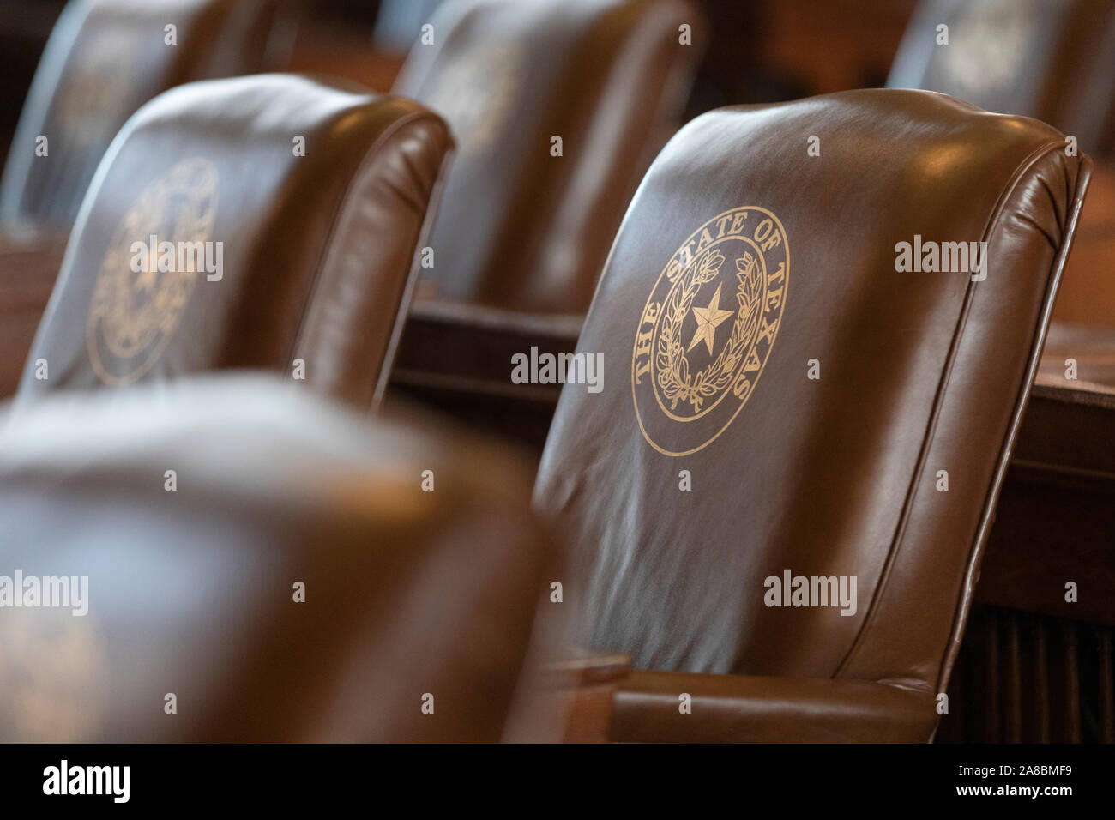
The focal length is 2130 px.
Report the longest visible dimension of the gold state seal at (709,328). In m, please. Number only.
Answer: 0.244
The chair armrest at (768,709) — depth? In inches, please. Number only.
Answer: 68.1
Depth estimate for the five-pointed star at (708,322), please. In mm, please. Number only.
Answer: 1988
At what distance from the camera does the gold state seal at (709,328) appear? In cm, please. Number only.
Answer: 198.6
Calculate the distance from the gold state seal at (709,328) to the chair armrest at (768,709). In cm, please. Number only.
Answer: 41.1
